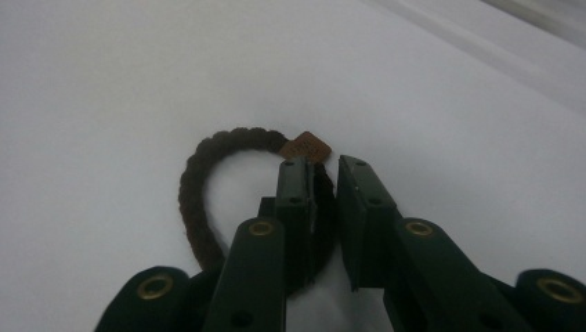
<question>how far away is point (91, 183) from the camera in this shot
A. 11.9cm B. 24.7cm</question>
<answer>A</answer>
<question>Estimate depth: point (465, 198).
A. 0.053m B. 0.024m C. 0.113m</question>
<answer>C</answer>
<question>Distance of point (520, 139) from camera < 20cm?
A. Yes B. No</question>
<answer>A</answer>
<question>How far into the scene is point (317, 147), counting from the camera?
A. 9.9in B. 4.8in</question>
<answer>B</answer>
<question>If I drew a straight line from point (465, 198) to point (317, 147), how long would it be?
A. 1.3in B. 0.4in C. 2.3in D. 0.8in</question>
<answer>C</answer>
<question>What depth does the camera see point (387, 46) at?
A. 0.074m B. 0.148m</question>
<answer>B</answer>
